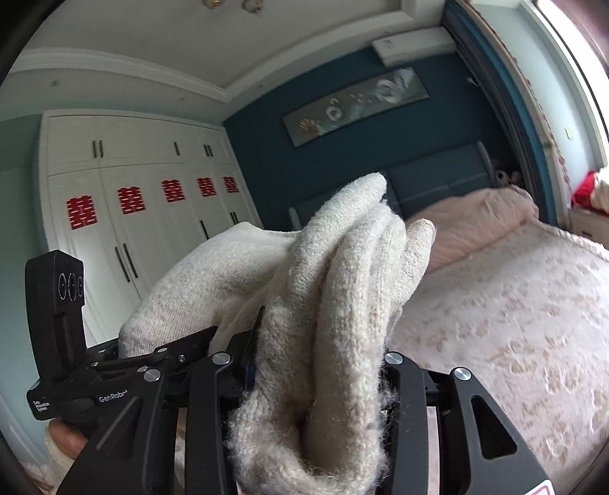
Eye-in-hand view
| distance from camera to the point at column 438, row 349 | 24 inches |
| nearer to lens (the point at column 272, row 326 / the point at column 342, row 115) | the point at column 272, row 326 |
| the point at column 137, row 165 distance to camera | 52 inches |
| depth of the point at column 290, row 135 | 86 inches |
